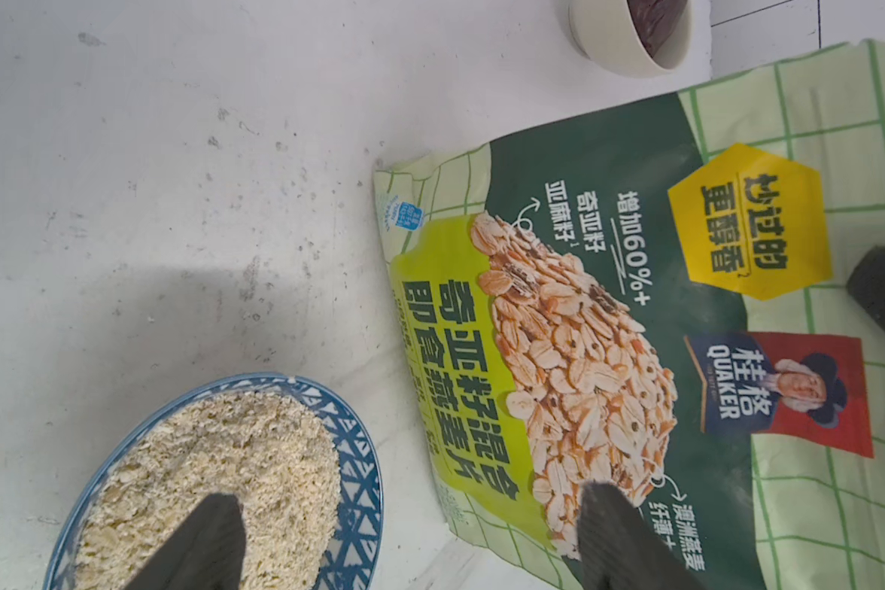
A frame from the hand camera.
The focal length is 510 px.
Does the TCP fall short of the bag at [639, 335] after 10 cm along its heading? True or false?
False

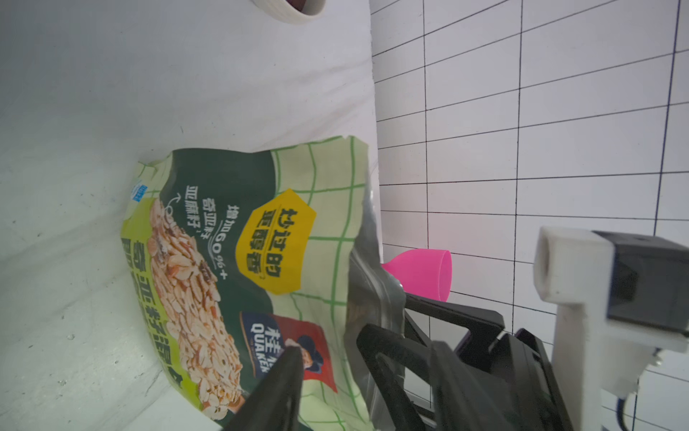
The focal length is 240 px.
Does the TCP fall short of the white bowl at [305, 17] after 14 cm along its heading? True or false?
True

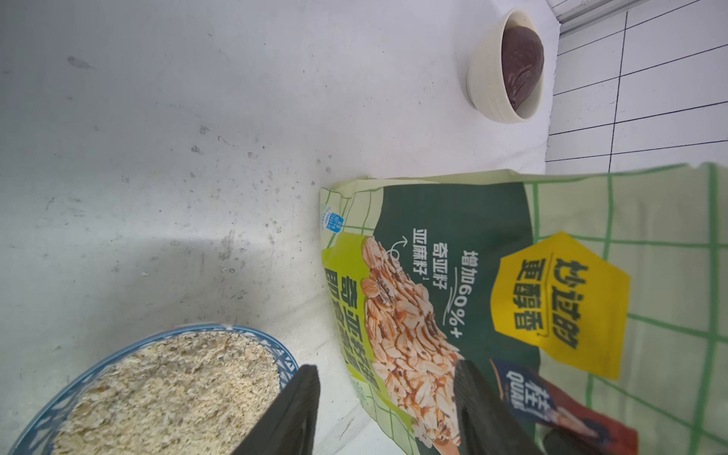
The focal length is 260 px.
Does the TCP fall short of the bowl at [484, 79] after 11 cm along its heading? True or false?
True

